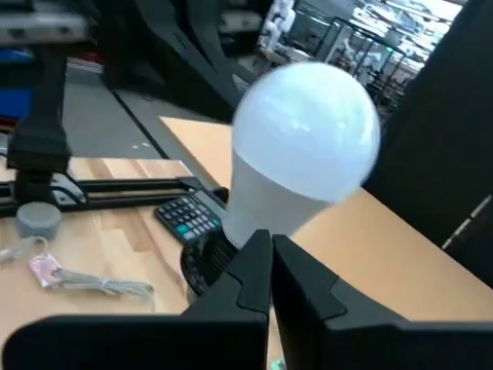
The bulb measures 54 millimetres across.
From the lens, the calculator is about 717 millimetres away.
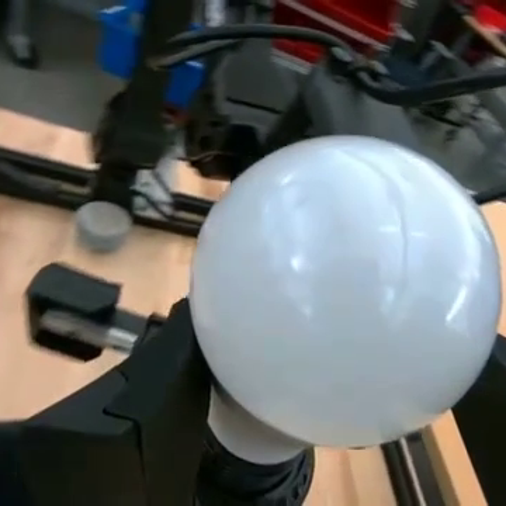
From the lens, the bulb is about 74 millimetres away.
